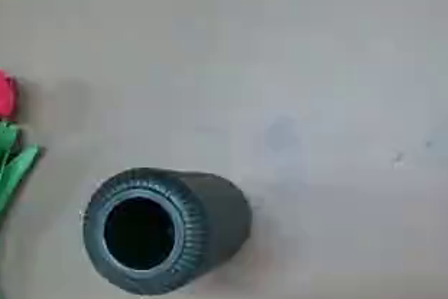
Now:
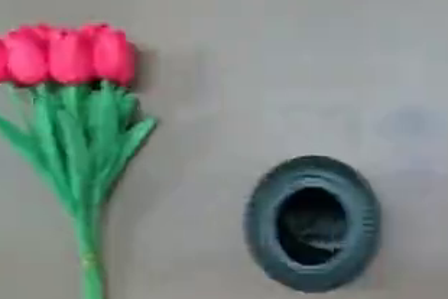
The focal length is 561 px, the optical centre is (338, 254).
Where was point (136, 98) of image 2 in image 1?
[20, 129]
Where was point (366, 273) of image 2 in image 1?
[250, 279]
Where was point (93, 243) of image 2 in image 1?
out of view
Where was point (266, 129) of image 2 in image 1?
[145, 150]
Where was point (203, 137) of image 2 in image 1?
[86, 162]
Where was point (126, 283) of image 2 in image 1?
out of view
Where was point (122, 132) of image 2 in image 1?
[4, 162]
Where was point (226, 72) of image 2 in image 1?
[103, 100]
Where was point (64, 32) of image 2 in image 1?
out of view
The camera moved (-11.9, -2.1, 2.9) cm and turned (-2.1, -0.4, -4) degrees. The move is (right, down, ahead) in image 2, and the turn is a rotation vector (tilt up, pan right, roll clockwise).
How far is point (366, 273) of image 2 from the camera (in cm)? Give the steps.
In image 1: (250, 279)
Lens distortion: small
With the camera's turn undone = (250, 279) rotated by (2.1, 0.4, 4) degrees = (253, 252)
Disparity in x = 253 − 366 = -113 px
Pixels from centre = 253 − 338 = -85 px
Depth = (focal length × move right − pixels from centre × move ahead) ÷ disparity = (561 × (-11.9) − (-85) × 2.9) ÷ (-113) = (-6675.9 − (-246.5)) ÷ (-113) = -6429.4 ÷ (-113) = 56.9 cm
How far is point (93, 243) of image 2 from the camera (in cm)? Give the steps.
In image 1: out of view, so can't triangulate
Depth by eye ≈ 55.5 cm
